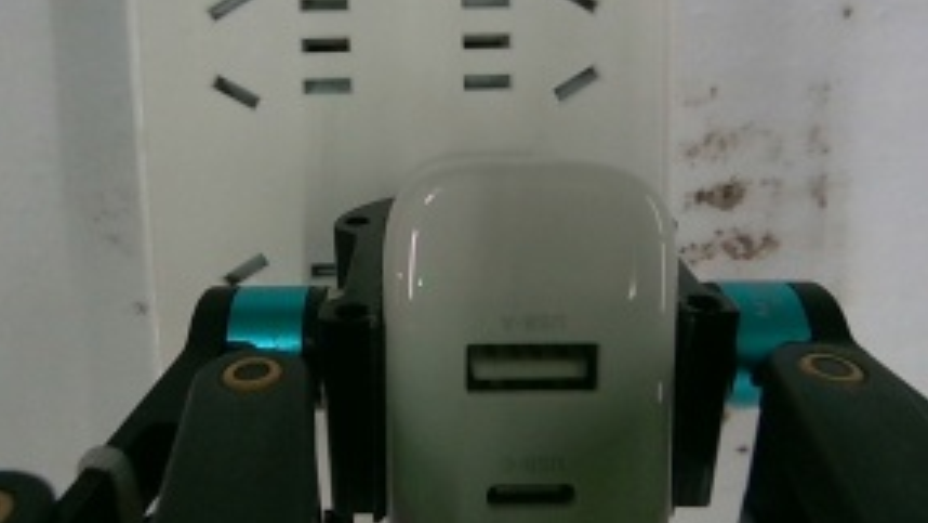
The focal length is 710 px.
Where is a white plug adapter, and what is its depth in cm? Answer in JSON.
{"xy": [533, 258], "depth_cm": 7.5}
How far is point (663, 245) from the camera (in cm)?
7.6
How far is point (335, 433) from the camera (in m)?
0.080
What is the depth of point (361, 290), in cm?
8.2
